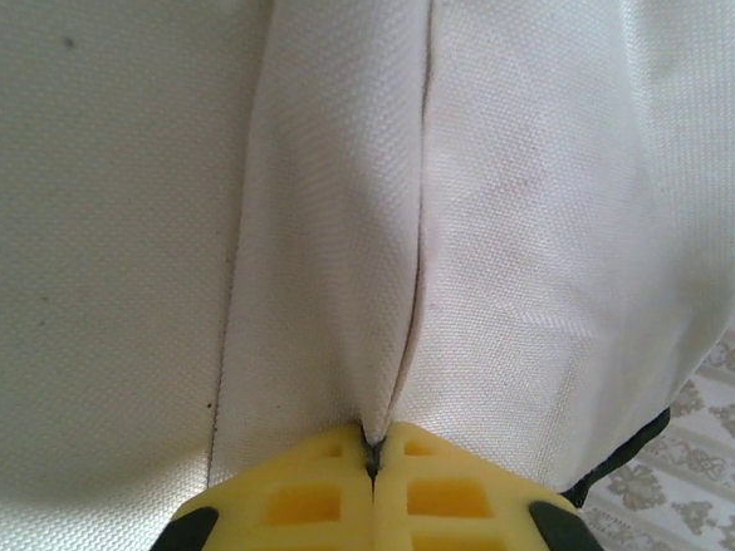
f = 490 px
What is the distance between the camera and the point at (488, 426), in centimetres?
10.6 cm

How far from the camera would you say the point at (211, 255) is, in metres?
0.084 m

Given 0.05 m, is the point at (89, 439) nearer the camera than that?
no

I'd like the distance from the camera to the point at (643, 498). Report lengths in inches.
25.9 in

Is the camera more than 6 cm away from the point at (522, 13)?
yes

